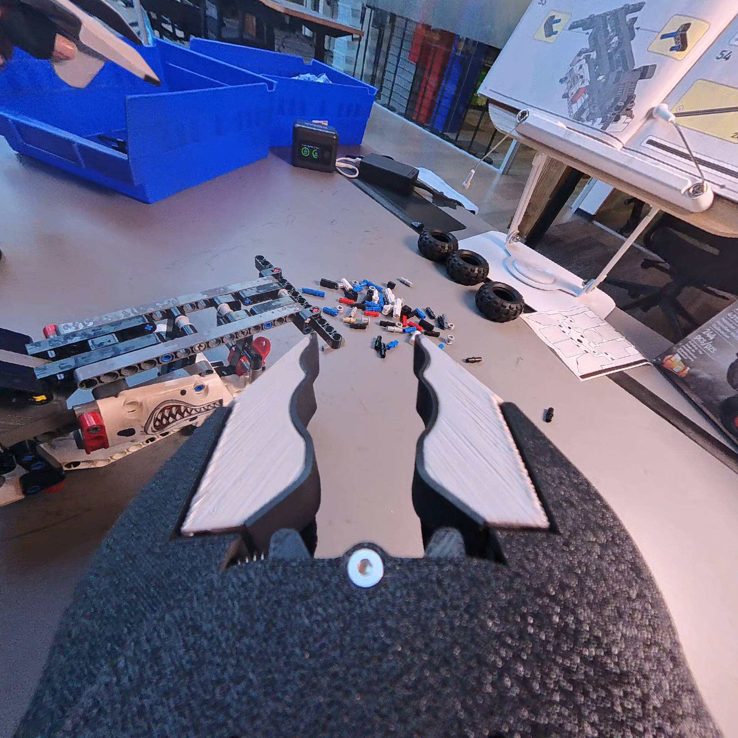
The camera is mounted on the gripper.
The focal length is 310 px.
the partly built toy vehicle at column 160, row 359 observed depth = 6 in
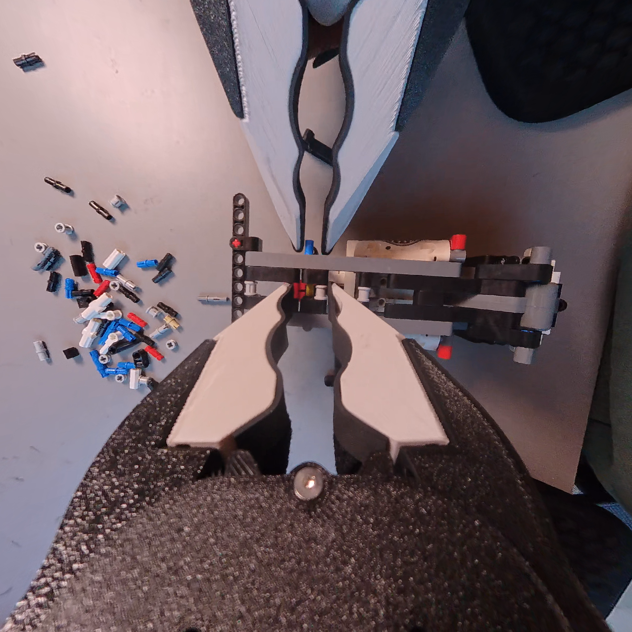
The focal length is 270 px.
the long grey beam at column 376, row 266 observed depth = 6 in
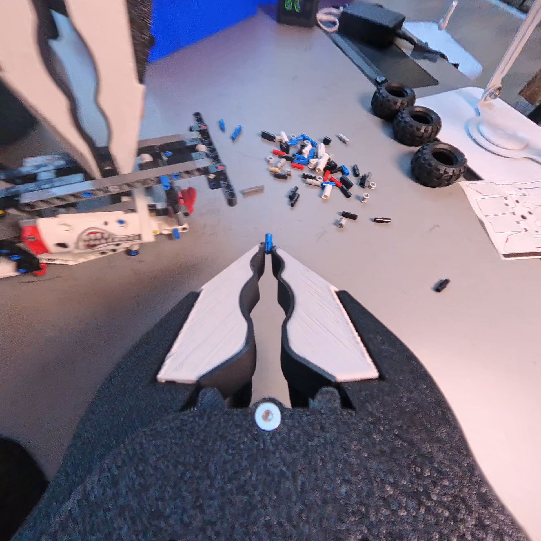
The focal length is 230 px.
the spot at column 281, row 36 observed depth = 16 in
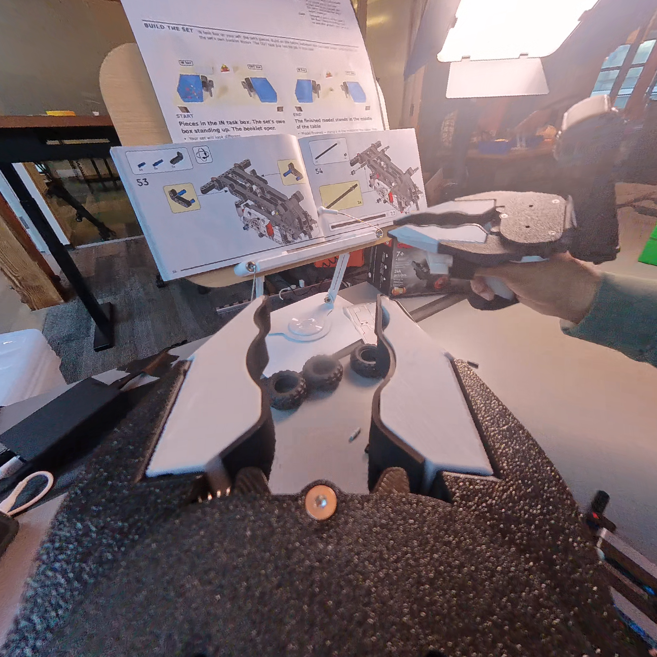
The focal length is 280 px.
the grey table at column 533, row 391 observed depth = 14 in
